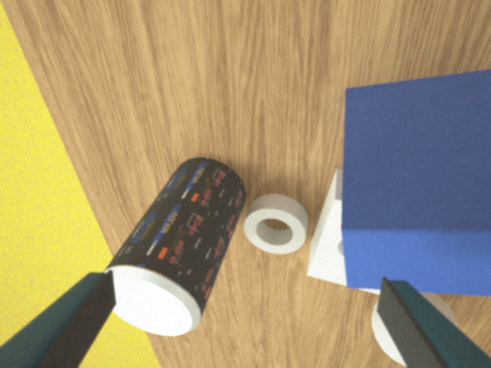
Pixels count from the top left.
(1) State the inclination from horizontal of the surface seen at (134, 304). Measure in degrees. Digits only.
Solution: 0
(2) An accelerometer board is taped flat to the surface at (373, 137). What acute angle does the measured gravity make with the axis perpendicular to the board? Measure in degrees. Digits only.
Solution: 90
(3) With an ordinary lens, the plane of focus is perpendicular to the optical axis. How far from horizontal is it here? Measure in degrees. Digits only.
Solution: 40
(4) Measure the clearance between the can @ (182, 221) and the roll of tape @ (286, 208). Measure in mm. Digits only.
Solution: 6
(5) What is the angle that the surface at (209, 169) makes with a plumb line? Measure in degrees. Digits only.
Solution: 0
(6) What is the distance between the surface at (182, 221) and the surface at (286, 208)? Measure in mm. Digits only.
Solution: 92
